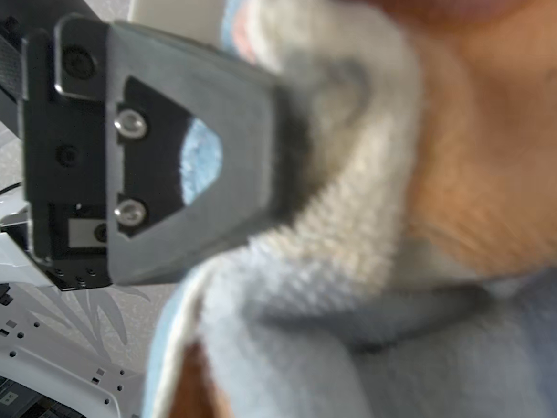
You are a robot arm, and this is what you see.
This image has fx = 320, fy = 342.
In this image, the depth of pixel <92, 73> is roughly 9 cm.
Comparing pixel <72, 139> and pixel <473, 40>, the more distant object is pixel <72, 139>.
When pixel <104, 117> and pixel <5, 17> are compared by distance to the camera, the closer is pixel <104, 117>.
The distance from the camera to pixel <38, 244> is 10 cm.
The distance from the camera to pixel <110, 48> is 9 cm.
